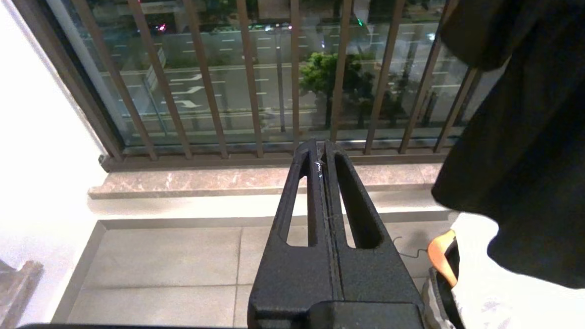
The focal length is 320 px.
the point at (x=259, y=208) camera range ... 123.5 cm
the point at (x=543, y=323) camera range ... 74.6 cm
the point at (x=327, y=128) camera range ... 108.2 cm
the point at (x=367, y=91) camera range ... 97.0 cm
the point at (x=244, y=227) camera range ... 130.0 cm
the point at (x=144, y=270) camera range ... 118.9 cm
true distance the point at (x=543, y=323) to the point at (x=216, y=139) ... 102.7 cm
distance camera to the point at (x=216, y=139) ... 110.2 cm
